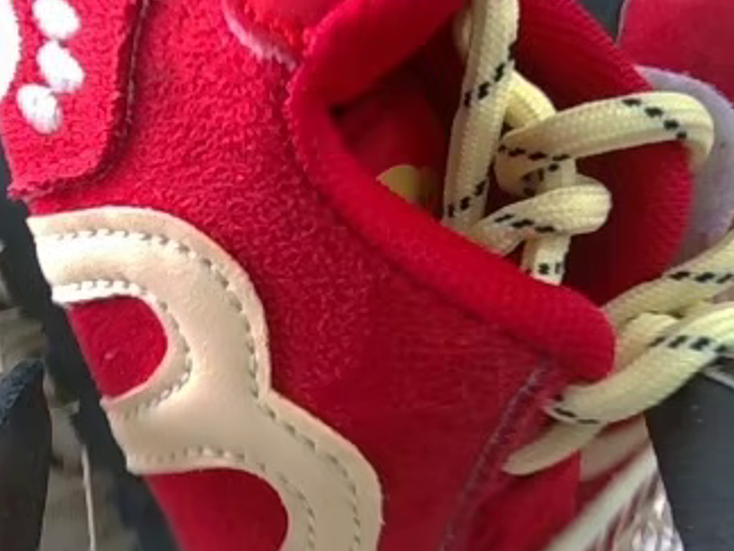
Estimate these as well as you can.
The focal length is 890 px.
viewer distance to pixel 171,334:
92 millimetres.
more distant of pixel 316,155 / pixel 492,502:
Pixel 492,502.
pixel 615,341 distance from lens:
94 millimetres.
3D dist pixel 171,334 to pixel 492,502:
43 millimetres.
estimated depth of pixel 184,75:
86 millimetres.
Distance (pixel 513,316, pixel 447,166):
20 millimetres.
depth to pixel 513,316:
90 millimetres.
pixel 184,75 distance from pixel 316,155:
15 millimetres.
